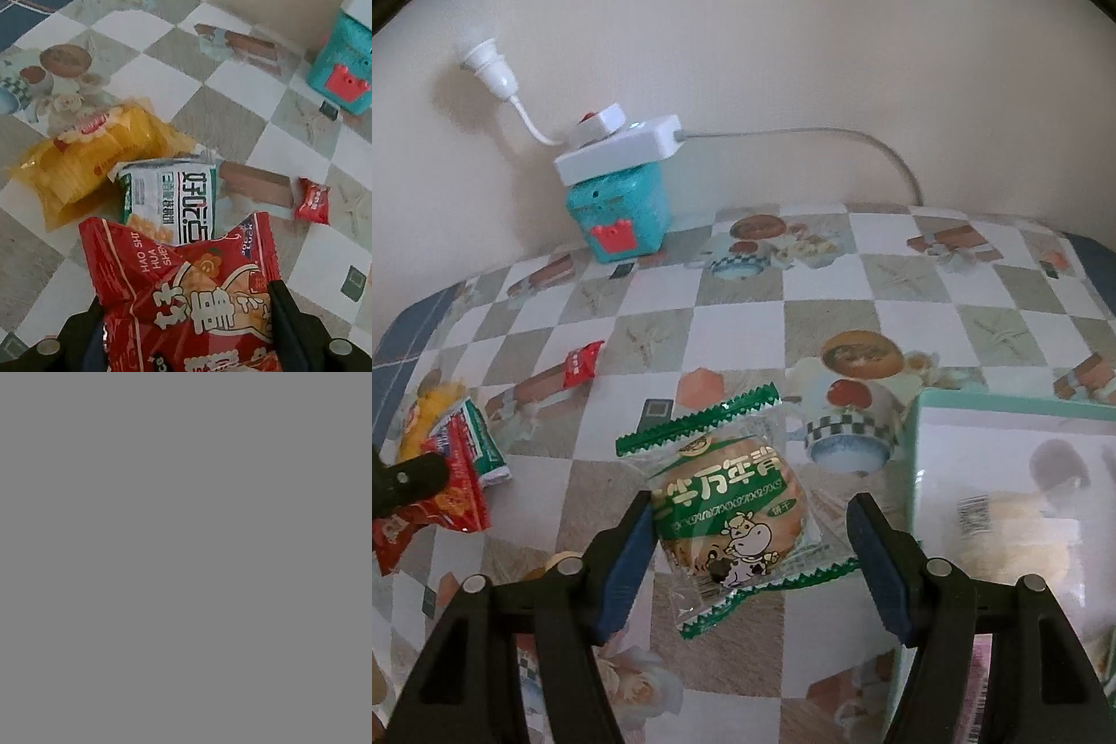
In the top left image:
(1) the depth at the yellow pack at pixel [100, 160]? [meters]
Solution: Maybe 0.175 m.
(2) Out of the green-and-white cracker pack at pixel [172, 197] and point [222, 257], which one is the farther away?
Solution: The green-and-white cracker pack at pixel [172, 197] is further away.
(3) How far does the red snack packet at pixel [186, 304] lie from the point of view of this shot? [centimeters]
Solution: Its depth is about 9.2 cm.
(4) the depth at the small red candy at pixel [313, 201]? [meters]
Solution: Around 0.218 m.
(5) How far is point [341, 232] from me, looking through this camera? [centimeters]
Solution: The depth is 22.9 cm.
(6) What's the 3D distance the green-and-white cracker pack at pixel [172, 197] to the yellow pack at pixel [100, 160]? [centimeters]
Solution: Around 4.6 cm, point to point.
